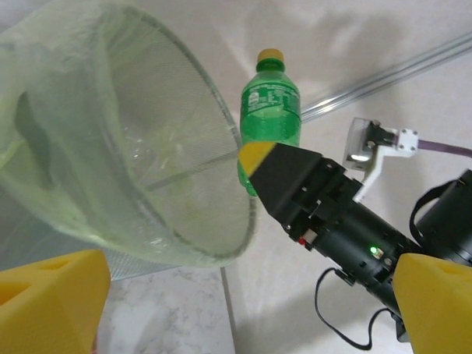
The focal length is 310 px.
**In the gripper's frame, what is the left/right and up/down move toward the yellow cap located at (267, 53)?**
The gripper is lined up with the yellow cap located at (267, 53) once it moves 0.6 inches right and 0.9 inches up.

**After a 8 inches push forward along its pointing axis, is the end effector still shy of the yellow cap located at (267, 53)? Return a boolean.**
true

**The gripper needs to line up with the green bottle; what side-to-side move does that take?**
The side offset from the fingertips to the green bottle works out to 0.6 inches right.

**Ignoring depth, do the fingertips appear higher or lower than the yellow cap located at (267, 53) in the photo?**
In the photo, the fingertips appear lower than the yellow cap located at (267, 53).

